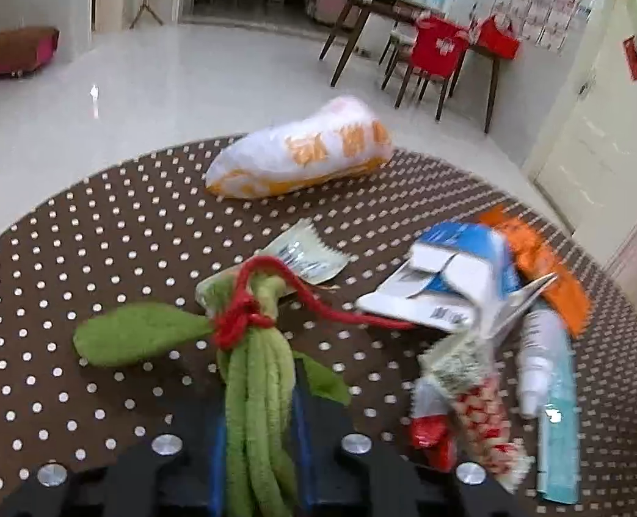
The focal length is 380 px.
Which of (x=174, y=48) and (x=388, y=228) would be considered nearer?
(x=388, y=228)

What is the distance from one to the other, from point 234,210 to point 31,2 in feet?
10.823

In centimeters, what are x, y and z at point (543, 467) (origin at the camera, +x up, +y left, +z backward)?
(-9.7, -11.5, -14.0)

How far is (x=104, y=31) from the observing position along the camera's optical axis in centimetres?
296.8

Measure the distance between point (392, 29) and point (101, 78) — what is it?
9.905 ft

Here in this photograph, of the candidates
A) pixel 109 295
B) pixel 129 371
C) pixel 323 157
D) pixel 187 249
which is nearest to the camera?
pixel 129 371

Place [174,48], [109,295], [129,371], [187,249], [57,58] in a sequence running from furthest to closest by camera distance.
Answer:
[174,48]
[57,58]
[187,249]
[109,295]
[129,371]

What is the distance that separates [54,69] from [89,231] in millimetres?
3004

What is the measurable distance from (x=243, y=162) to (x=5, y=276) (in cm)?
14.5

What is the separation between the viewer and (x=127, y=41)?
2.778m

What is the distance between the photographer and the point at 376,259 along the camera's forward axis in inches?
8.38

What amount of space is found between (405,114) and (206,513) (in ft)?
9.672

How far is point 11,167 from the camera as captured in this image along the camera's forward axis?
121.7cm

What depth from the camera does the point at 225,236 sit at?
0.644 ft

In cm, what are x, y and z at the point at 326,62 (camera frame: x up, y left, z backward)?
(185.5, -13.3, -325.3)

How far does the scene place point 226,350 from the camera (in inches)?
4.32

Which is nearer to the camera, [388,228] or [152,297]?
[152,297]

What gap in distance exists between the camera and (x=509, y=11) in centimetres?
260.1

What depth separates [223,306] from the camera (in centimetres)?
11.6

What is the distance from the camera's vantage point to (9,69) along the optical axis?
181.9 cm

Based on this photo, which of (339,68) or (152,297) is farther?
(339,68)

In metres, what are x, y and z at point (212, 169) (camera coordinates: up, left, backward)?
(0.053, 0.062, -0.215)

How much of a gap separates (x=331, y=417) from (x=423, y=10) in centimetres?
478.0
